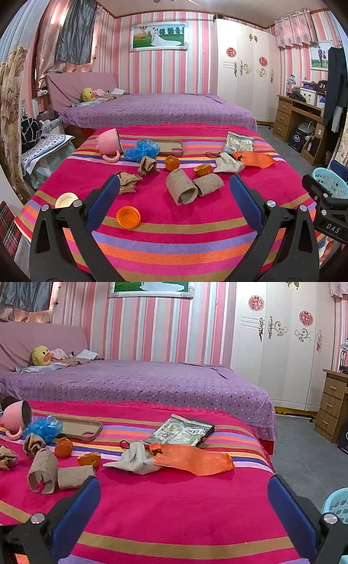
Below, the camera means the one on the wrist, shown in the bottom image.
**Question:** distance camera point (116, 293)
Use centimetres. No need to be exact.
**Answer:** 264

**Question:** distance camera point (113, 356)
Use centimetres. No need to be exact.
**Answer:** 302

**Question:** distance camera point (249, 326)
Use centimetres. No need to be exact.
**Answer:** 217

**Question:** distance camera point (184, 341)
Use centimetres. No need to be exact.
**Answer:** 288

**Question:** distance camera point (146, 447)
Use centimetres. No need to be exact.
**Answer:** 36

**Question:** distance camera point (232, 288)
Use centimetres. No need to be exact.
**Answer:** 234

